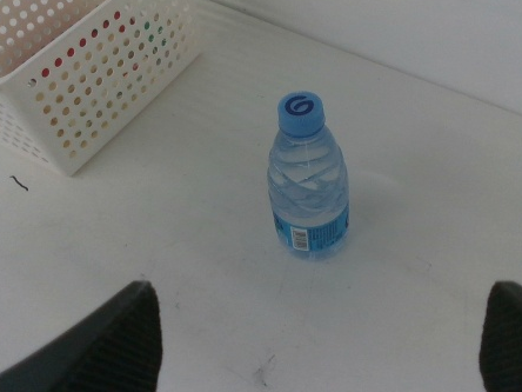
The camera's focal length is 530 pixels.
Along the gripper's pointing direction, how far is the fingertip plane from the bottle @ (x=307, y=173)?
10.3 inches

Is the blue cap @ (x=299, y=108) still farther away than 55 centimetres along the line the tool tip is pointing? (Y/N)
N

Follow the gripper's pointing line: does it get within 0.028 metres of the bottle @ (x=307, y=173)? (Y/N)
N

